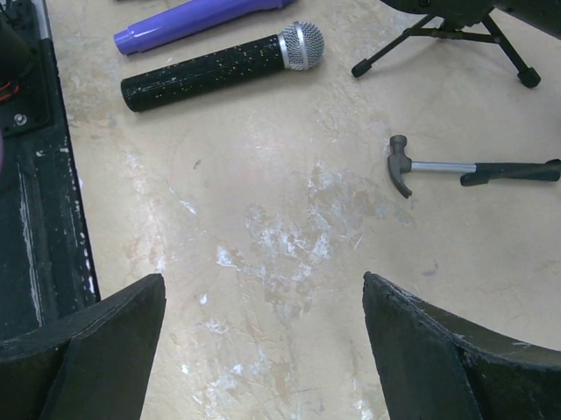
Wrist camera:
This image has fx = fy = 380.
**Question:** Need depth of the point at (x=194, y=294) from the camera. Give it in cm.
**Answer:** 39.1 cm

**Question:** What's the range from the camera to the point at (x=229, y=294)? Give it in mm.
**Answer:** 388 mm

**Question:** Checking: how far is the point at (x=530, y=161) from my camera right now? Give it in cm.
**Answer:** 39.9 cm

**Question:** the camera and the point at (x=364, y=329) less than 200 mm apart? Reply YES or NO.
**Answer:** NO

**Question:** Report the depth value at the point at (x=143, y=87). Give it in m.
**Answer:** 0.423 m

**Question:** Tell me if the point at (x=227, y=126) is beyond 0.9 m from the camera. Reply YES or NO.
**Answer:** NO

